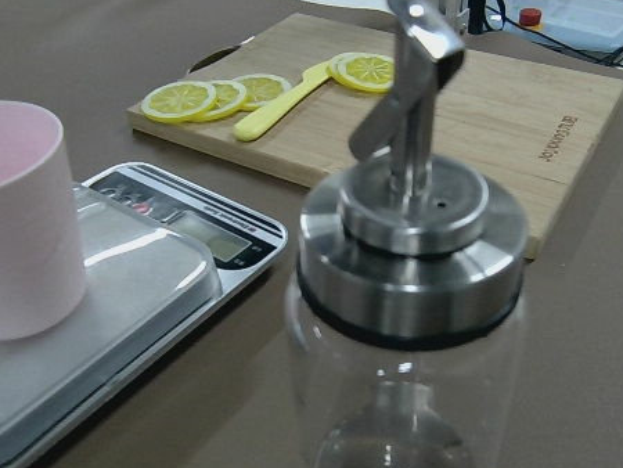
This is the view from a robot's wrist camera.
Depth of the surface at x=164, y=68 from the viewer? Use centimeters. 60.8 cm
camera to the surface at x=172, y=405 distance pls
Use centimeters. 30.6 cm
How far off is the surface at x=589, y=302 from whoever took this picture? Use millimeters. 342 mm
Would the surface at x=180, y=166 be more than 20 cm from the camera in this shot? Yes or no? yes
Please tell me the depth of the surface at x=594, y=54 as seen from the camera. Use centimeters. 77.5 cm
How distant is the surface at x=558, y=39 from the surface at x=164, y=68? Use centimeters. 50.2 cm
